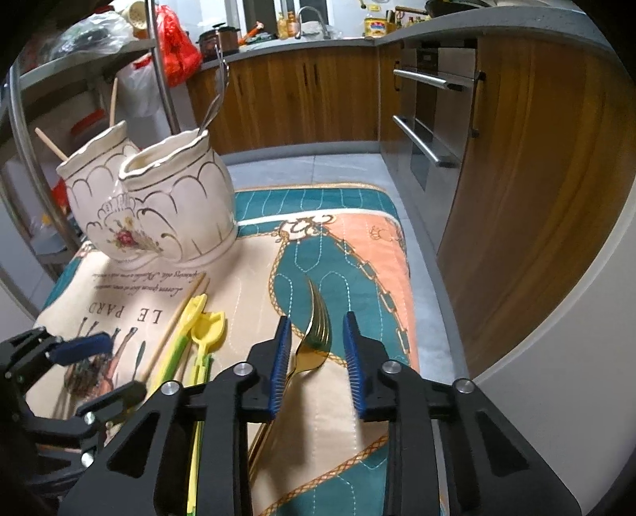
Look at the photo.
* **pixel (498, 188) depth from viewpoint (inches):** 13.5
* **depth at pixel (384, 332) (inches):** 5.4
* **extra depth of pixel (389, 300) over pixel (315, 356) (inches):** 1.1
* **spatial distance pixel (389, 300) to pixel (384, 332) (inches):** 0.9
